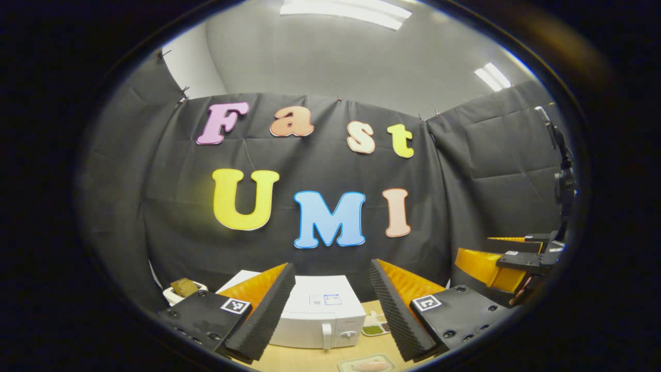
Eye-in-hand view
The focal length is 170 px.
1. What's the range from the camera to pixel x=449, y=139? (Unit: centimetres) Use a full sentence.
Measured from the camera, pixel x=449, y=139 is 90.5 cm away.
2. between pixel x=310, y=84 and pixel x=260, y=197 which is further from camera
Use a full sentence.
As for pixel x=310, y=84 and pixel x=260, y=197, the farther away is pixel x=310, y=84.
3. Checking: how far is pixel x=445, y=220 from my camera right now? (Unit: centimetres) Use a full sentence.
The distance between the lens and pixel x=445, y=220 is 82.5 cm.
4. Compute the depth of pixel x=278, y=219 in camera coordinates. (Unit: centimetres) Use a full sentence.
Pixel x=278, y=219 lies at roughly 72.7 cm from the camera.
5. How much distance lies between pixel x=278, y=219 and pixel x=445, y=220, point to point? (Unit: centimetres) Use a full sentence.
The distance from pixel x=278, y=219 to pixel x=445, y=220 is 95.8 cm.
6. Roughly how far is pixel x=310, y=84 from pixel x=449, y=139 in the actual scene? (Unit: centimetres) Use a full sentence.
The distance separating pixel x=310, y=84 and pixel x=449, y=139 is roughly 208.1 cm.
7. How far is pixel x=377, y=221 away from pixel x=260, y=197? (Unit: centimetres) Use a full sentence.
In the real scene, pixel x=377, y=221 and pixel x=260, y=197 are separated by 61.0 cm, point to point.
8. please estimate depth for pixel x=377, y=221
(Unit: centimetres) Use a full sentence.
The camera's distance to pixel x=377, y=221 comes out to 83.6 cm.
